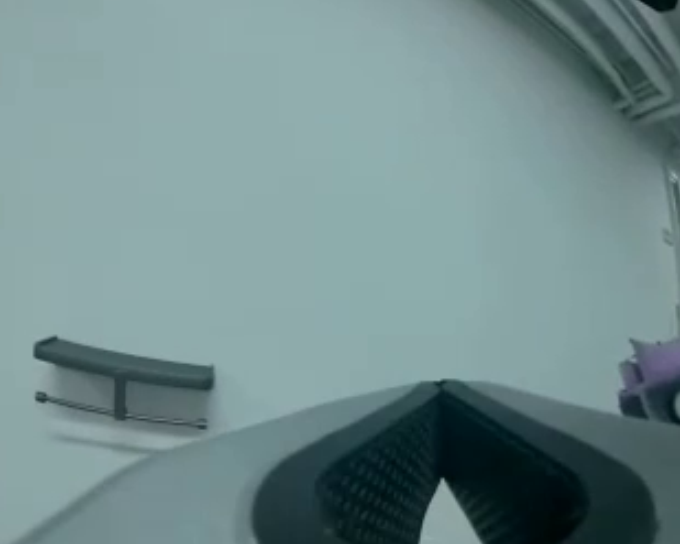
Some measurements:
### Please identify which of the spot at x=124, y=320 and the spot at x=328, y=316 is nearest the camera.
Measured from the camera, the closer of the spot at x=124, y=320 and the spot at x=328, y=316 is the spot at x=124, y=320.

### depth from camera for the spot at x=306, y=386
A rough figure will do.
From the look of it, the spot at x=306, y=386 is 69 centimetres from the camera.

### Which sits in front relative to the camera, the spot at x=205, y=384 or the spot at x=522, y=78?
Depth-wise, of the spot at x=205, y=384 and the spot at x=522, y=78, the nearer is the spot at x=205, y=384.

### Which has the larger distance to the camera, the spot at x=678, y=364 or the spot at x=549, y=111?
Comparing the spot at x=678, y=364 with the spot at x=549, y=111, the object at greater depth is the spot at x=549, y=111.

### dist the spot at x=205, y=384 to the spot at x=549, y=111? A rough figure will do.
Straight-line distance, the spot at x=205, y=384 to the spot at x=549, y=111: 152 centimetres.

